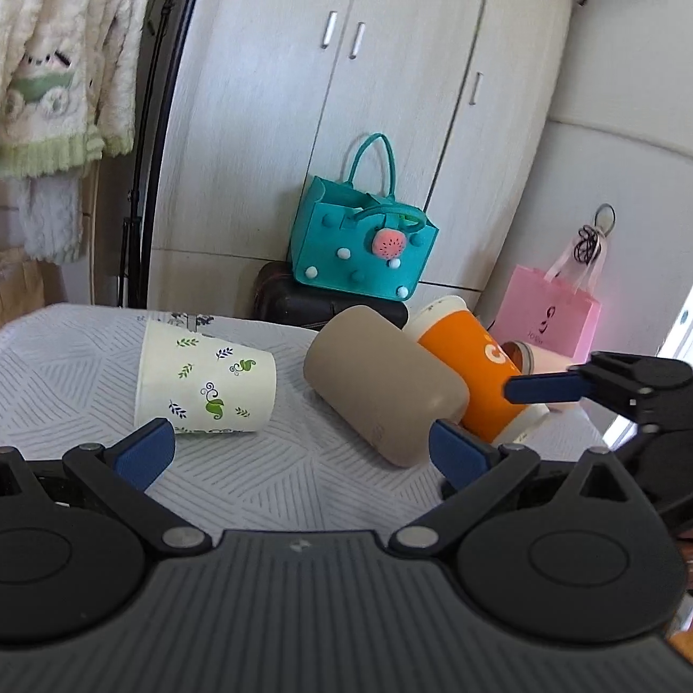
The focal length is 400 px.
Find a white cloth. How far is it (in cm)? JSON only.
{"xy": [57, 388], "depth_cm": 23.2}
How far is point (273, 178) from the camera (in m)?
0.88
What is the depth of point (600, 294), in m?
0.77
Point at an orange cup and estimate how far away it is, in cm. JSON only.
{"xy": [445, 328], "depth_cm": 31.4}
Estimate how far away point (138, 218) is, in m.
1.07
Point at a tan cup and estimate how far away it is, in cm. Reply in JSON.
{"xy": [377, 378], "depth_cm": 24.4}
